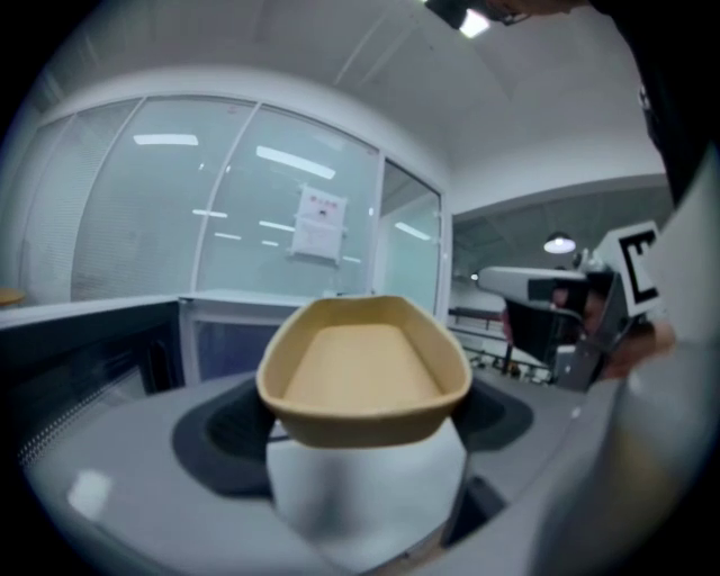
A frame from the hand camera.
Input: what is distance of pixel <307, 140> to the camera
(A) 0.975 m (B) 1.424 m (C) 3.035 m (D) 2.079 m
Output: A
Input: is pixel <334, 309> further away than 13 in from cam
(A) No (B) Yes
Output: A
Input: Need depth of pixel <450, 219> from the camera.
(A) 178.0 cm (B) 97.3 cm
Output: A
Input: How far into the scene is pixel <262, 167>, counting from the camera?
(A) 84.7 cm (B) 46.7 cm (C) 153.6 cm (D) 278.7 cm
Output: A
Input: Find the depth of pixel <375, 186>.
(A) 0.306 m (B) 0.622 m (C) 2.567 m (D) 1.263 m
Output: D
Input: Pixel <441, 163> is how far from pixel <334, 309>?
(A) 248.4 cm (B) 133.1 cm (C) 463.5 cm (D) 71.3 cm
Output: A
